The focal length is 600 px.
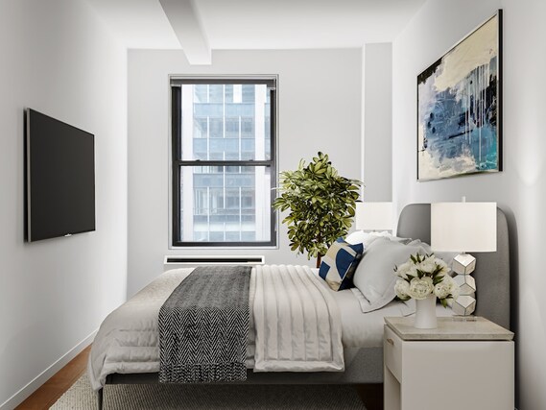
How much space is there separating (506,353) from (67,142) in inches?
126

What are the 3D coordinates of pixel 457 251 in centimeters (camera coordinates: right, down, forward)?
(91, 23, 301)

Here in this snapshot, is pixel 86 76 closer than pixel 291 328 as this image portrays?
No

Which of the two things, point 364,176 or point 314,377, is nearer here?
point 314,377

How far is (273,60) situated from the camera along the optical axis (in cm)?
667

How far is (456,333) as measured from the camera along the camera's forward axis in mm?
2847

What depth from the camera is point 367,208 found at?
18.4 feet

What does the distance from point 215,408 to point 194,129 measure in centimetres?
401

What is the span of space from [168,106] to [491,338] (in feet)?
15.6

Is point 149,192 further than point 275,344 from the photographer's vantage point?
Yes

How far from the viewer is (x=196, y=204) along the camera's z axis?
689 centimetres

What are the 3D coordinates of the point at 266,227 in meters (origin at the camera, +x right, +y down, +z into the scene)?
(-0.08, 0.25, 6.91)

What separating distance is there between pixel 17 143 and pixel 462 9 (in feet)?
9.84

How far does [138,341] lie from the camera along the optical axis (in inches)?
125

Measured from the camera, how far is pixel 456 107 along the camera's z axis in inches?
162

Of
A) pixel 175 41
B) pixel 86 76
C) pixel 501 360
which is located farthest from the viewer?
pixel 175 41

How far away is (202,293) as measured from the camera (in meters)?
3.60

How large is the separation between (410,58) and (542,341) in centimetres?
325

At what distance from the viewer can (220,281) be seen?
159 inches

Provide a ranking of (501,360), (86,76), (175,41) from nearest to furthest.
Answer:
(501,360) < (86,76) < (175,41)

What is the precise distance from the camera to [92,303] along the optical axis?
17.2 ft

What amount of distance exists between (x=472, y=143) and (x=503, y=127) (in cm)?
39

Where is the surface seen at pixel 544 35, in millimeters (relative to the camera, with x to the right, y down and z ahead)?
(1304, -816, 2921)
